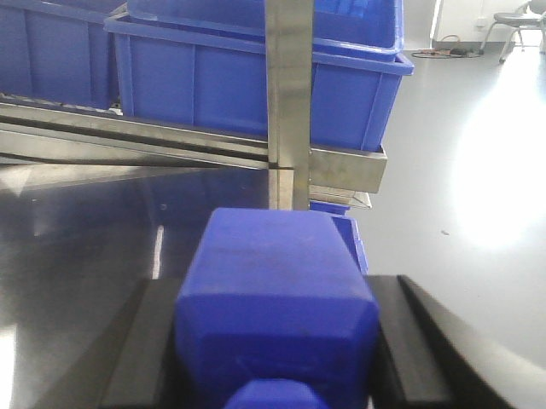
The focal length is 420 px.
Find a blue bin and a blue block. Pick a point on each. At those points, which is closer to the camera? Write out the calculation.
Blue bin: at (55, 42), depth ≈ 70.8 cm
Blue block: at (275, 302), depth ≈ 7.9 cm
Compare the depths: 7.9 < 70.8
Answer: blue block
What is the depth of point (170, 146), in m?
0.695
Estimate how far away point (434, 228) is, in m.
1.747
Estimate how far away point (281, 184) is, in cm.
61.8
